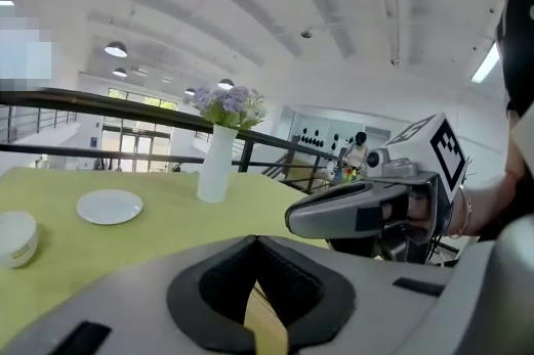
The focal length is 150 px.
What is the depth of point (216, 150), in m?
0.442
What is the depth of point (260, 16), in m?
2.678
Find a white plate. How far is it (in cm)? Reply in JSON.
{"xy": [119, 207], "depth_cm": 27.1}
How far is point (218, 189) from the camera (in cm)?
45.9
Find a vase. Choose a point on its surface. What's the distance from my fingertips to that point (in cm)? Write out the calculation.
Where the fingertips would meet: pixel (267, 228), depth ≈ 11.0 cm
Vase: pixel (215, 172), depth ≈ 44.7 cm
Ahead = object depth - fingertip depth = 44.7 - 11.0 = 33.7 cm
Right of the fingertips ≈ -12.9 cm
Down from the fingertips ≈ -1.0 cm
Total distance = √(ahead² + right² + down²) = √(33.7² + (-12.9)² + (-1.0)²) = 36.1 cm
